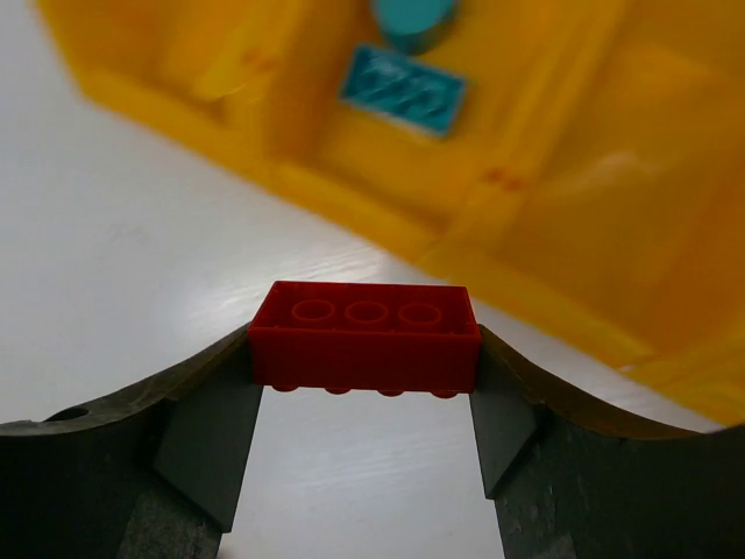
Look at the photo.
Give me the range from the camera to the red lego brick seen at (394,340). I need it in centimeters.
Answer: The red lego brick seen at (394,340) sits about 12.3 centimeters away.
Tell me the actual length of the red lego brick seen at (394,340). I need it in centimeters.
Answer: It measures roughly 6.4 centimeters.
